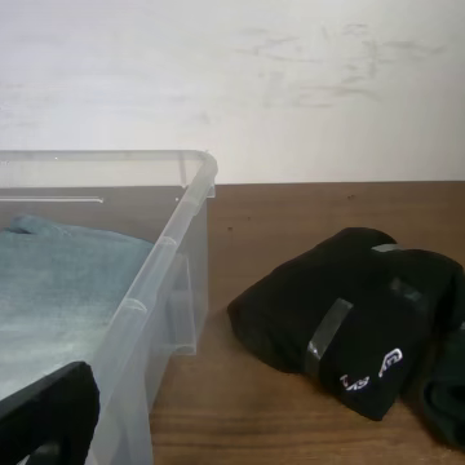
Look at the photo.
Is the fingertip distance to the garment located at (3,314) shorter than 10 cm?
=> no
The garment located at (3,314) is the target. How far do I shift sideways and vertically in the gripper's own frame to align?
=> left 19.9 cm, down 9.7 cm
